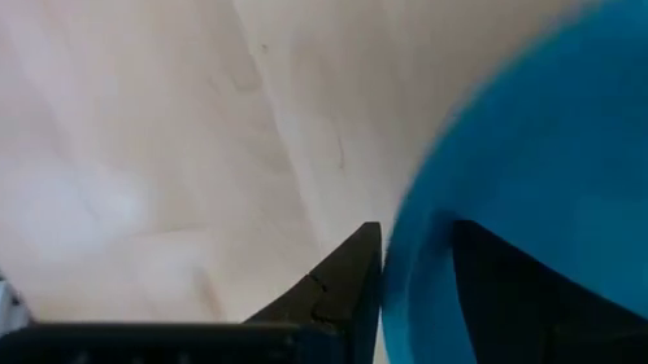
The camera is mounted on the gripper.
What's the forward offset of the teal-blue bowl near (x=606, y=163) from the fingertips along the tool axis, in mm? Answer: The teal-blue bowl near (x=606, y=163) is 16 millimeters ahead.
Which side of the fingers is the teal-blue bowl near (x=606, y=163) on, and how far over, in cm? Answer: Should be 5.6 centimeters to the right.
